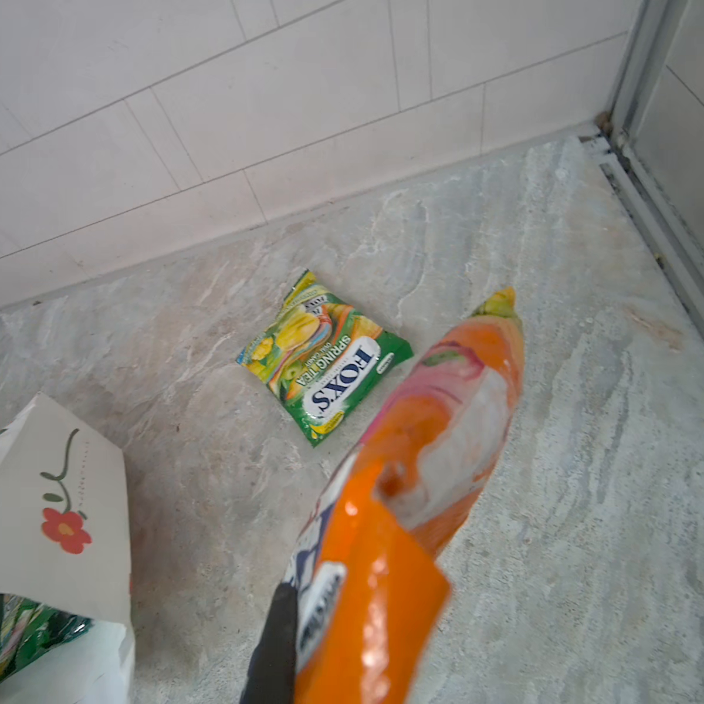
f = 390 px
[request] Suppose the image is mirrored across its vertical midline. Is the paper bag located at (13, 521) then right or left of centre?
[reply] right
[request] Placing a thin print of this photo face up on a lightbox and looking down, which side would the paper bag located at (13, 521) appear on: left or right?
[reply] left
